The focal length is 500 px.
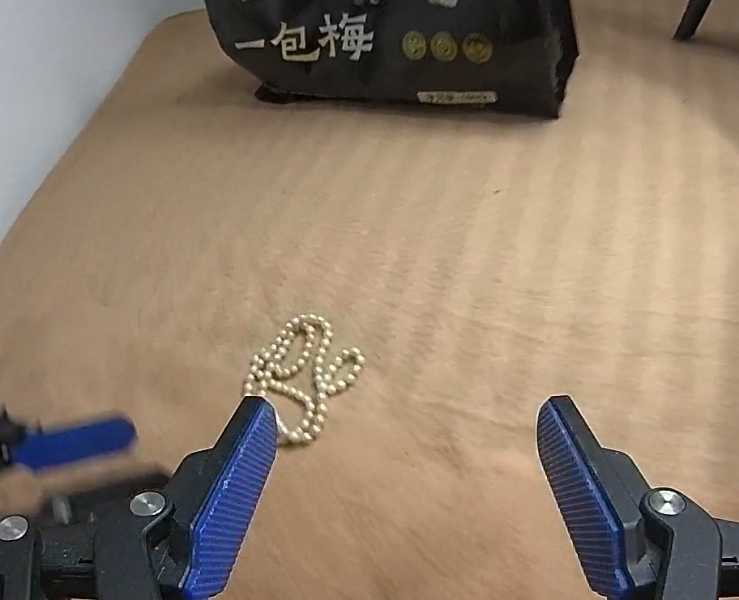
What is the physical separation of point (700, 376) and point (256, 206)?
24.6cm

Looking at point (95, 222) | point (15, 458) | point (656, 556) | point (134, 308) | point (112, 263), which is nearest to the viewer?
point (656, 556)

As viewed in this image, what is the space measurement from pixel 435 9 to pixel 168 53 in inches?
14.63

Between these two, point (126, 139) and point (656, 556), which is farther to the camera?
point (126, 139)

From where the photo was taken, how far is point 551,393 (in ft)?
0.57

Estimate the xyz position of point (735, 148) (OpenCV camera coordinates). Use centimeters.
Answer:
(18.8, -7.7, 19.8)

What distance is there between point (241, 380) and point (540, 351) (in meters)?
0.13

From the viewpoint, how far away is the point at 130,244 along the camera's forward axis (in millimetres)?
313

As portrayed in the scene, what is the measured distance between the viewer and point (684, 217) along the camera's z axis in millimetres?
190

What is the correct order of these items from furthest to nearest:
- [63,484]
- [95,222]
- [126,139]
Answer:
[126,139] → [95,222] → [63,484]

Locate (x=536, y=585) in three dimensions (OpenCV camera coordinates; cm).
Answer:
(5.4, 9.7, 14.1)

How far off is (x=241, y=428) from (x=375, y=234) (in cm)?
15.6

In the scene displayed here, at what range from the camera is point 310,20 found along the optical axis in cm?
27.1

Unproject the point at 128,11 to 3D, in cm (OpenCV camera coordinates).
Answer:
(-29.5, -33.5, 47.0)

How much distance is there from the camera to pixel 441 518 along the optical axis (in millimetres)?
165

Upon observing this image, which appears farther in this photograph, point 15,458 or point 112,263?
point 112,263

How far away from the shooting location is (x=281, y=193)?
28.4 cm

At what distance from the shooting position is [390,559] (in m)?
0.16

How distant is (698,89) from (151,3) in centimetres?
58.9

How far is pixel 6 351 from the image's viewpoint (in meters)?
0.31

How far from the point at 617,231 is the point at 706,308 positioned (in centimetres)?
5.4

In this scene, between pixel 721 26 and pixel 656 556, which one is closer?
pixel 656 556

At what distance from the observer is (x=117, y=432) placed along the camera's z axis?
194mm
